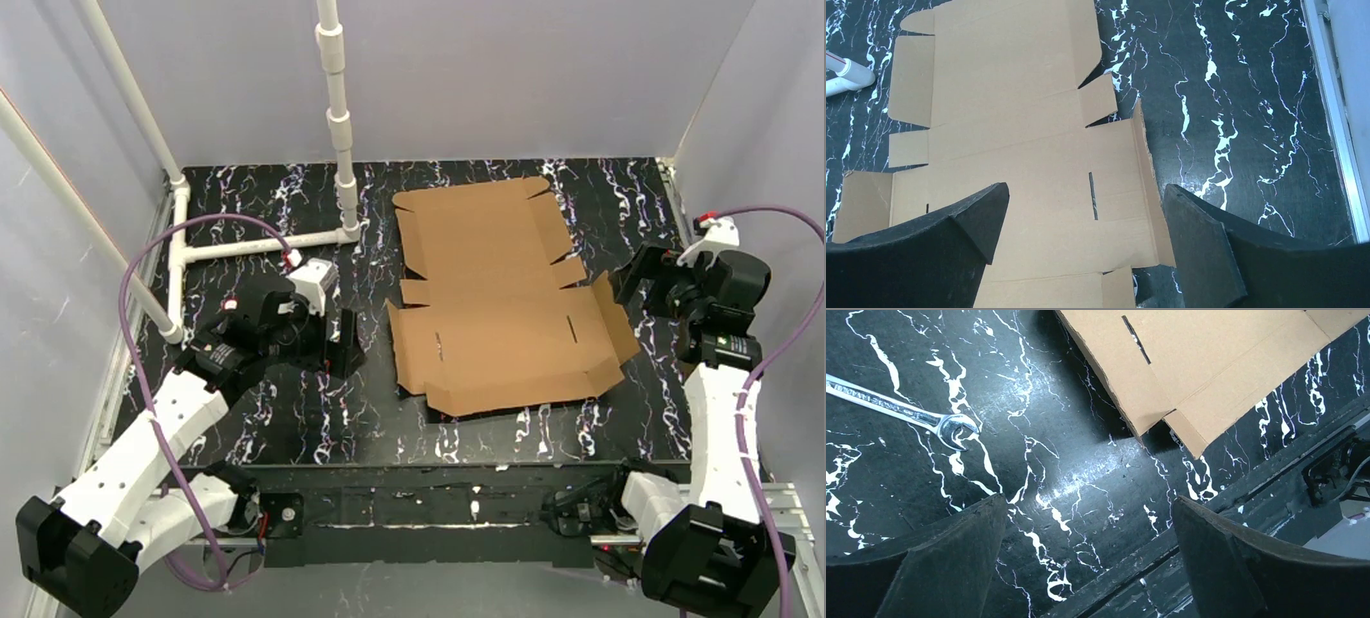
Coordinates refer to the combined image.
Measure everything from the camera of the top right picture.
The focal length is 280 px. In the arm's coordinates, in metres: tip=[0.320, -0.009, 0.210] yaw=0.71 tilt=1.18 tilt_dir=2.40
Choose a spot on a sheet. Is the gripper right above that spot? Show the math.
Sheet: at (1018, 128)
Spot straight below the gripper: (1136, 217)
Gap right in the image: about -0.162 m
Gap up in the image: about 0.131 m
Image right, in the arm's axes = (cos(yaw), sin(yaw)) = (cos(0.71), sin(0.71)) = (0.758, 0.652)
Image up, in the arm's axes = (-sin(yaw), cos(yaw)) = (-0.652, 0.758)
Move = gap right * image right + gap up * image up = -0.162 * (0.758, 0.652) + 0.131 * (-0.652, 0.758) = (-0.208, -0.006) m
Target = tip + move = (0.320, -0.009) + (-0.208, -0.006) = (0.112, -0.015) m
Length of the move = sqrt((-0.208)^2 + (-0.006)^2) = 0.208 m
Lined up (within 0.02 m)? 0.208 >= 0.02, so no
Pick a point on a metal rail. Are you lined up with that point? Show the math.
Metal rail: at (1336, 115)
Spot straight below the gripper: (1136, 217)
Gap right in the image: about 0.223 m
Gap up in the image: about 0.100 m
Image right, in the arm's axes = (cos(yaw), sin(yaw)) = (cos(0.71), sin(0.71)) = (0.758, 0.652)
Image up, in the arm's axes = (-sin(yaw), cos(yaw)) = (-0.652, 0.758)
Move = gap right * image right + gap up * image up = 0.223 * (0.758, 0.652) + 0.100 * (-0.652, 0.758) = (0.104, 0.221) m
Target = tip + move = (0.320, -0.009) + (0.104, 0.221) = (0.424, 0.212) m
Length of the move = sqrt(0.104^2 + 0.221^2) = 0.244 m
Lined up (within 0.02 m)? 0.244 >= 0.02, so no
